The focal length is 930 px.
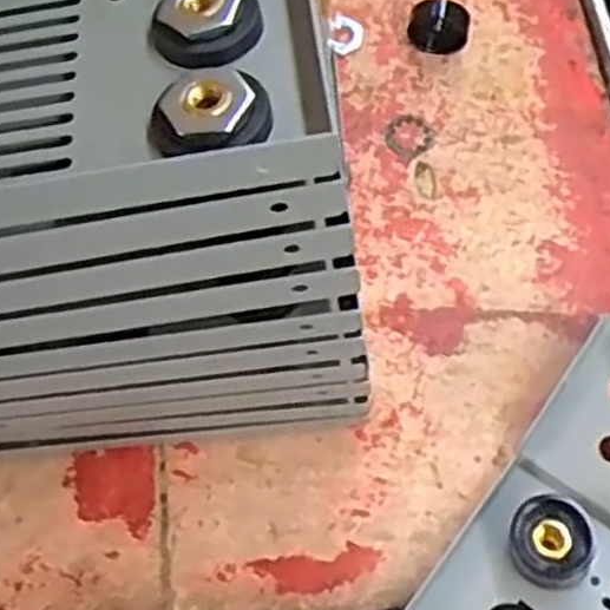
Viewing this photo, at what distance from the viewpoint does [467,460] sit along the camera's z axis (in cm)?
39.8

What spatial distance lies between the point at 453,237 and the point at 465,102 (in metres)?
0.076

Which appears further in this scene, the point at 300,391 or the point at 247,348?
the point at 300,391

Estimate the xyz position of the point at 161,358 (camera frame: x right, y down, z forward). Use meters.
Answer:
(-0.046, 0.017, 0.300)

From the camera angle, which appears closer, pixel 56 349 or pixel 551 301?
pixel 56 349

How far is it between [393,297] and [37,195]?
0.756 feet

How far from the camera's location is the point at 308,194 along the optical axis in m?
0.237

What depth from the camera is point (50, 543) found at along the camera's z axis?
39.5 centimetres

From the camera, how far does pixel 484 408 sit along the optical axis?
0.405 m

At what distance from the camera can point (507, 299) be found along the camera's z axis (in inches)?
16.64

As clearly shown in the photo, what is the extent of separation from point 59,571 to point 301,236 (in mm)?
213

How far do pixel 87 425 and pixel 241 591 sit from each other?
0.092 meters

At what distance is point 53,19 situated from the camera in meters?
0.266

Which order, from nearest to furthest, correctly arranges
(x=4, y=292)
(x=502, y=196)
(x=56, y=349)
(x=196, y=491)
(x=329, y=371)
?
(x=4, y=292), (x=56, y=349), (x=329, y=371), (x=196, y=491), (x=502, y=196)

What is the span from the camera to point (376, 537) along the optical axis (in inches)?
15.30

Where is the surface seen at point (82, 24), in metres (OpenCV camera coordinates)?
(-0.066, -0.083, 0.265)

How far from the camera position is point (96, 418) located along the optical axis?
1.151 ft

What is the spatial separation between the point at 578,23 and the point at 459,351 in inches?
7.53

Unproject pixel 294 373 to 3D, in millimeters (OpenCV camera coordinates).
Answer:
(-4, 23, 326)

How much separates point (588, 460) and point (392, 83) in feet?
0.674

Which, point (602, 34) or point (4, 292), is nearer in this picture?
point (4, 292)

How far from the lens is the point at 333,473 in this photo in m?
0.400

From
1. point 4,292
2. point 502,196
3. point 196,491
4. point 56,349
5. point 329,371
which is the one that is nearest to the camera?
point 4,292
